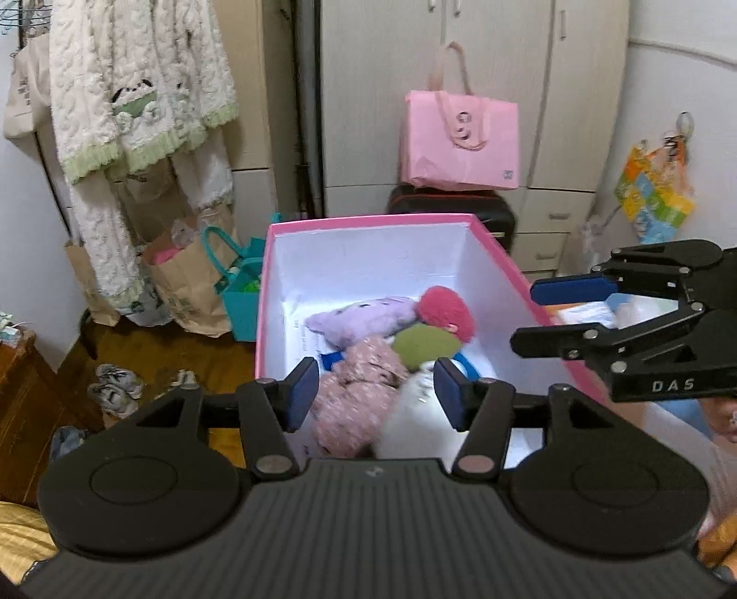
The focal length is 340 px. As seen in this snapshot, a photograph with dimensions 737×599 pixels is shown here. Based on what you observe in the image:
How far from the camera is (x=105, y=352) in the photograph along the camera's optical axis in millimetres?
1063

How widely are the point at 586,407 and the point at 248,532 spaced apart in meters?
0.085

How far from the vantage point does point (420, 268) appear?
376mm

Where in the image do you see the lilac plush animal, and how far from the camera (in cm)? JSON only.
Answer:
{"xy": [364, 318], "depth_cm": 30.0}

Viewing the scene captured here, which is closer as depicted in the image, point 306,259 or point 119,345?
point 306,259

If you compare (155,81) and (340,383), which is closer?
(340,383)

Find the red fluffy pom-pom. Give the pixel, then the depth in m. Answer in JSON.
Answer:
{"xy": [445, 311], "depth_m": 0.299}

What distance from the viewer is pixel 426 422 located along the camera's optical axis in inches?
8.02

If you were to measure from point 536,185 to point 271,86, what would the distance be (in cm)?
94.8

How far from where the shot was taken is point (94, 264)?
0.597 m

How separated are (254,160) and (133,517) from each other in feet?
3.799

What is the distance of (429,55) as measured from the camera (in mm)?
785

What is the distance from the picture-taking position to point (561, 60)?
2.577 ft

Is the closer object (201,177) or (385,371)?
(385,371)

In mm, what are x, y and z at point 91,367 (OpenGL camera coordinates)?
(-1114, -331, -995)

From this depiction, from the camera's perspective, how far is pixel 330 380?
24.0 cm

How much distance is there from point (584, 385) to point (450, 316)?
5.38 inches

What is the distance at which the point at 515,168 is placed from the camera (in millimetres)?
862

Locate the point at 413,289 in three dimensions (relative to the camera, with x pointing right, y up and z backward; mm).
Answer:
(47, -6, -393)
